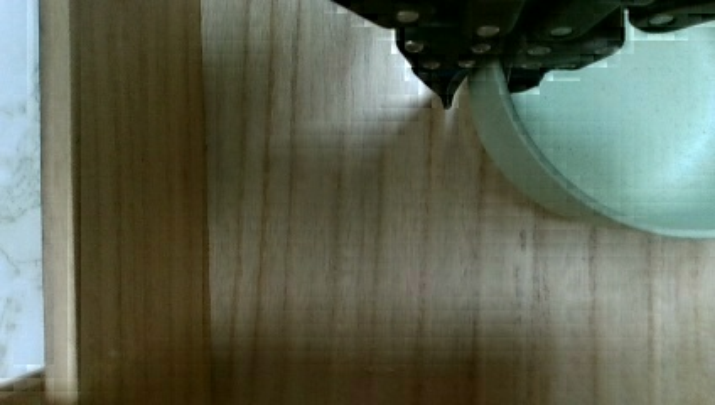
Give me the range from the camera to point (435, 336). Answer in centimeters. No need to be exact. 20 centimeters
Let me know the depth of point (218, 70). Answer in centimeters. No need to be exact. 21 centimeters
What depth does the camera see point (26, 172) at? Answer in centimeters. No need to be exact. 26 centimeters
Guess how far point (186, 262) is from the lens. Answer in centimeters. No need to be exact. 19 centimeters
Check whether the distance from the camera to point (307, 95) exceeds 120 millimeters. yes
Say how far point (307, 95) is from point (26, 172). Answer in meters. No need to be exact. 0.16 meters
